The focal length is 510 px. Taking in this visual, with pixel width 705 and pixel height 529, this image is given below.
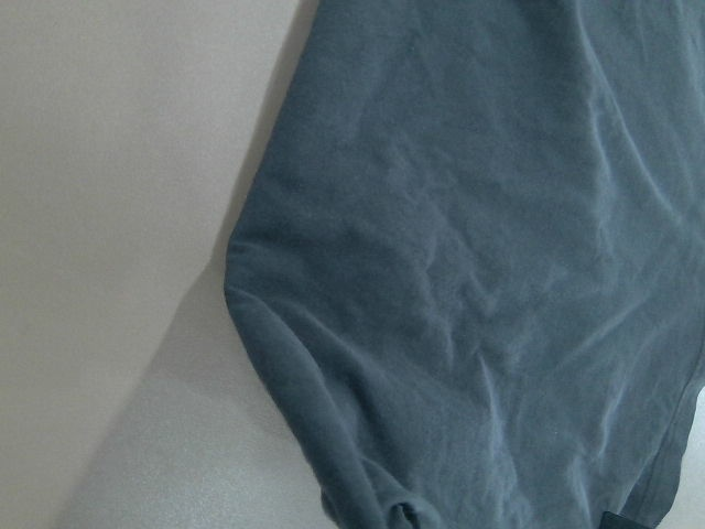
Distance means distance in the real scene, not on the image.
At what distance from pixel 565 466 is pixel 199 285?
0.808ft

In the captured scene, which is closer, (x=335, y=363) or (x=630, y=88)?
(x=335, y=363)

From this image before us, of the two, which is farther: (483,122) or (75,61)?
(483,122)

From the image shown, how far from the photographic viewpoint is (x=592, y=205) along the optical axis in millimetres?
292

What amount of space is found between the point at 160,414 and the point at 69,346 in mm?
41

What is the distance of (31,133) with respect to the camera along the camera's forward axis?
0.519 ft

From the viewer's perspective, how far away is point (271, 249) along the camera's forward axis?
199 mm

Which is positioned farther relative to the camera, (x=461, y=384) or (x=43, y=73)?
(x=461, y=384)

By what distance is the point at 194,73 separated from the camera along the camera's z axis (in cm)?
17.9

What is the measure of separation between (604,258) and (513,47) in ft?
0.442

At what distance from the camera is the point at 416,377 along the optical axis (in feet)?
0.787

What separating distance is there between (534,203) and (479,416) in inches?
4.51

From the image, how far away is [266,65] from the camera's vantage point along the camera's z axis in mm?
192

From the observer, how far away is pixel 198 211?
7.32 inches

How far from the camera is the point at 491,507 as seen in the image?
0.917ft

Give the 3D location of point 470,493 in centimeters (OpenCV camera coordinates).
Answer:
(6.2, 11.8, 26.9)

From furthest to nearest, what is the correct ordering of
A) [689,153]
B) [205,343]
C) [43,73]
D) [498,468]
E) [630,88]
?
[689,153], [630,88], [498,468], [205,343], [43,73]

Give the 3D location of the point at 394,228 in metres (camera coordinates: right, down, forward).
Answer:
(0.018, -0.017, 0.225)

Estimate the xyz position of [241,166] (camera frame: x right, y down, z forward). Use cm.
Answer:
(-4.2, -3.8, 19.2)

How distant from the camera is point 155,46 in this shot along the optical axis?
17.2 centimetres

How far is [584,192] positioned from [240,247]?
199 mm

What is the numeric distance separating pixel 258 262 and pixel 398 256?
6.4cm

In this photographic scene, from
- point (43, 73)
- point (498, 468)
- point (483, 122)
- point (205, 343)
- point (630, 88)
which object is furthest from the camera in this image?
point (630, 88)
